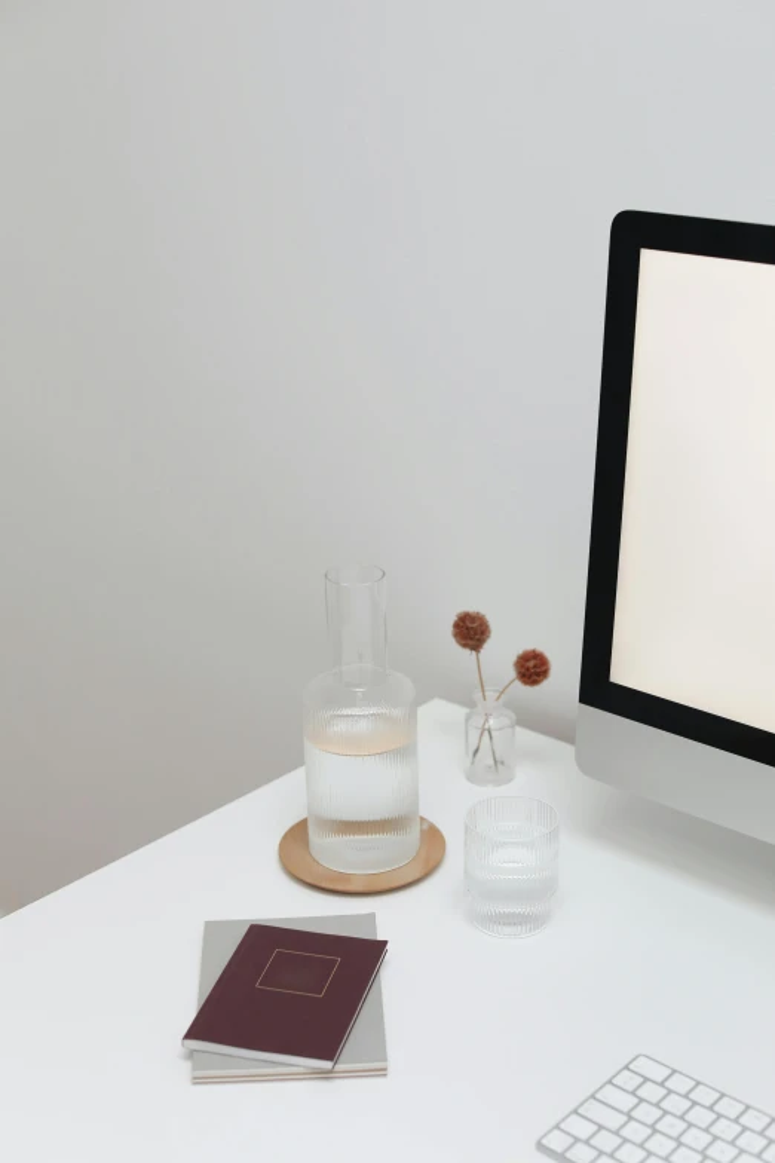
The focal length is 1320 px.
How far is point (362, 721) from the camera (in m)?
0.97
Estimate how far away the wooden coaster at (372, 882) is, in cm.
96.7
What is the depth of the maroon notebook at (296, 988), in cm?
81.8
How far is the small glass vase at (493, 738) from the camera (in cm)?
110.4
